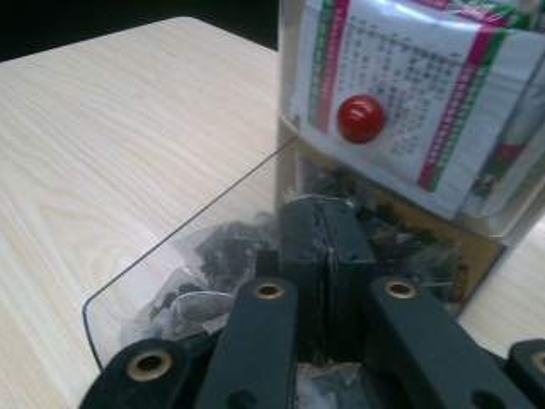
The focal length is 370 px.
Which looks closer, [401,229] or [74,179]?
[401,229]

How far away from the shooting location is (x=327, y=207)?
4.74 inches

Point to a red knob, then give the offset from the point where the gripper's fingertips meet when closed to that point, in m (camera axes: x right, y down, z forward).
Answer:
[360,118], offset (0.020, -0.036, 0.015)

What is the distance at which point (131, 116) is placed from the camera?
0.379 m

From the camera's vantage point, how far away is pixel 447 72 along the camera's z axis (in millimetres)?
110

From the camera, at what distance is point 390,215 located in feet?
0.660

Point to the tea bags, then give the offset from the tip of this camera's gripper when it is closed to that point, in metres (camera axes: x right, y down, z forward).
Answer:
[213,251], offset (-0.040, 0.017, 0.075)

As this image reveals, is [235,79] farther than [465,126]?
Yes

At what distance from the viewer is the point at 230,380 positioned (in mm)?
50

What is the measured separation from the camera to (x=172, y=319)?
0.536ft

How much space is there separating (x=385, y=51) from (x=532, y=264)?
0.742ft

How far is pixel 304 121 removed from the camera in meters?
0.170

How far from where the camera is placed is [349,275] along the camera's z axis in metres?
0.080

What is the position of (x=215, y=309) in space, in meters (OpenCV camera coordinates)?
(-0.025, 0.046, 0.164)

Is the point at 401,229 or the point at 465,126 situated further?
the point at 401,229

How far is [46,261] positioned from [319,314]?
23.4cm

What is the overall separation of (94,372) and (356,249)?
0.599ft

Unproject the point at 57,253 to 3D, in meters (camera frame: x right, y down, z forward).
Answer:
(-0.148, 0.034, 0.256)

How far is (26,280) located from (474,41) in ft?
0.893
